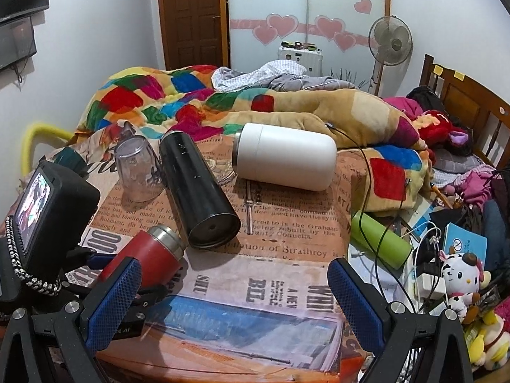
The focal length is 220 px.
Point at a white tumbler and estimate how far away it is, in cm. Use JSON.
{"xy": [290, 157], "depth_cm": 27.5}
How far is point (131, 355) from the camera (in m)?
0.174
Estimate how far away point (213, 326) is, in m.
0.200
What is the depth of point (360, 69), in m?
1.589
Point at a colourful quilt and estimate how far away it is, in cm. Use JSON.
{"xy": [158, 102], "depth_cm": 81.1}
